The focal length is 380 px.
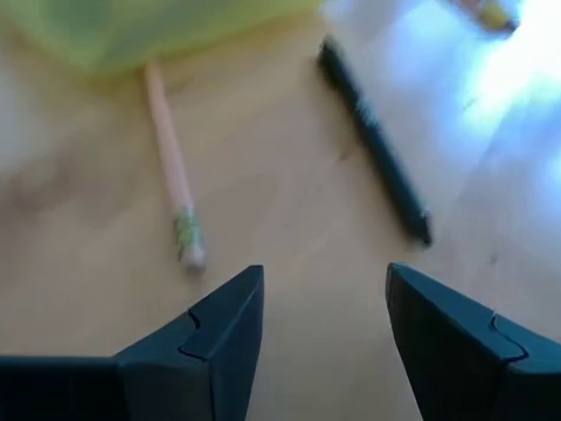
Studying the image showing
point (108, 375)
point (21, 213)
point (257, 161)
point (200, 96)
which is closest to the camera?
point (108, 375)

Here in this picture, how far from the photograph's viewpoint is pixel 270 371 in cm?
10.5

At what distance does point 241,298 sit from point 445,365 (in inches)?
1.67

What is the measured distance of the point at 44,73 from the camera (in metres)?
0.178

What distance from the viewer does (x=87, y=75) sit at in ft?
0.588

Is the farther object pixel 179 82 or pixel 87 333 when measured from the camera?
pixel 179 82

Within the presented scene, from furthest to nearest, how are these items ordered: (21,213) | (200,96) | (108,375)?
(200,96) → (21,213) → (108,375)

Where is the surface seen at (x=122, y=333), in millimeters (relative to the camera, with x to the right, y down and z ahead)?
(-45, 35, 106)

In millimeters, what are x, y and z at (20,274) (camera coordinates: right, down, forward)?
(-79, 19, 114)

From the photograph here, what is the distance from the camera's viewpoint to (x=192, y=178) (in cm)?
14.7

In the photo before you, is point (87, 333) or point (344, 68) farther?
point (344, 68)

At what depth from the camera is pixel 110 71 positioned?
0.588 feet

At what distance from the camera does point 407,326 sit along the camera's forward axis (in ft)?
0.291

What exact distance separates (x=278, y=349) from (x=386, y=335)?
0.034 meters

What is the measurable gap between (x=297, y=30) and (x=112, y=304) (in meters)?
0.199

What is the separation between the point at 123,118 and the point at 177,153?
0.033 metres

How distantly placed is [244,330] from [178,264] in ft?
0.167

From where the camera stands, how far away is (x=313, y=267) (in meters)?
0.129

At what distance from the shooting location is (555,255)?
14.7 centimetres

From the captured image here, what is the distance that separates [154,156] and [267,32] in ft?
0.413

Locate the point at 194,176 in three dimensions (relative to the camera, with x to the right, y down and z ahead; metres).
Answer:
(-0.034, -0.013, 0.148)

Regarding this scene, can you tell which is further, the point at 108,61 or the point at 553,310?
the point at 108,61

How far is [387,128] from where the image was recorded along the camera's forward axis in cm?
18.5
